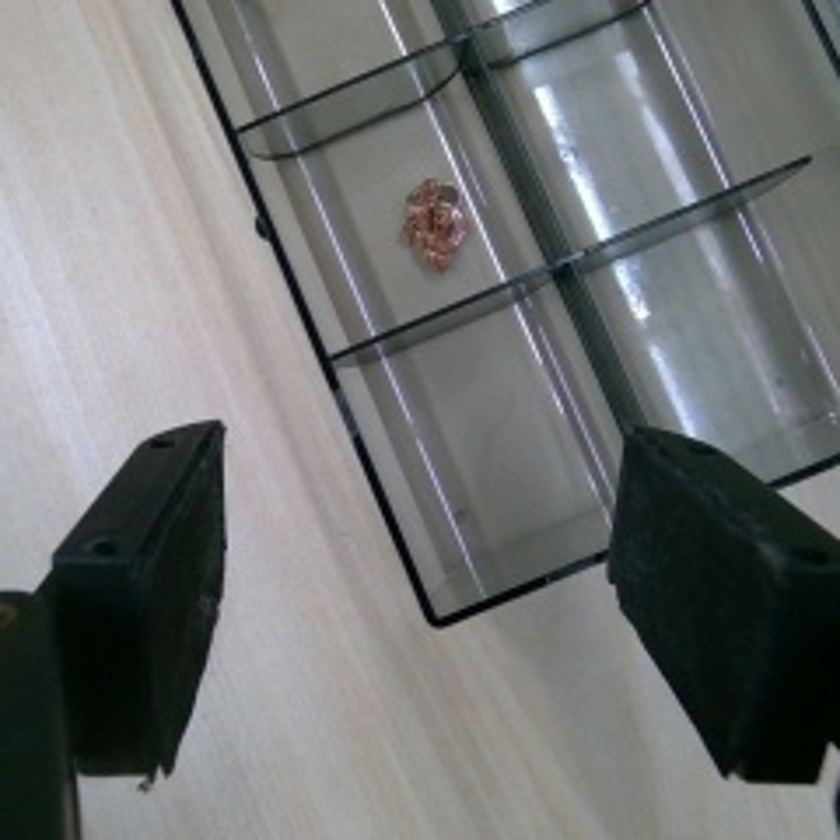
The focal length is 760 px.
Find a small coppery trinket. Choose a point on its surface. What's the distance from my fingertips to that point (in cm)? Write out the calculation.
Where the fingertips would meet: pixel (405, 463), depth: about 11.2 cm
Small coppery trinket: pixel (435, 218), depth: about 20.1 cm
Forward = object depth - fingertip depth = 20.1 - 11.2 = 8.9 cm
Right of the fingertips: about 1.5 cm
Down from the fingertips: about -6.0 cm
Distance = sqrt(forward^2 + right^2 + down^2) = sqrt(8.9^2 + 1.5^2 + (-6.0)^2) = 10.8 cm
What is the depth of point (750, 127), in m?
0.20
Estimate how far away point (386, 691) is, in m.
0.20
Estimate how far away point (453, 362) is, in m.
0.20
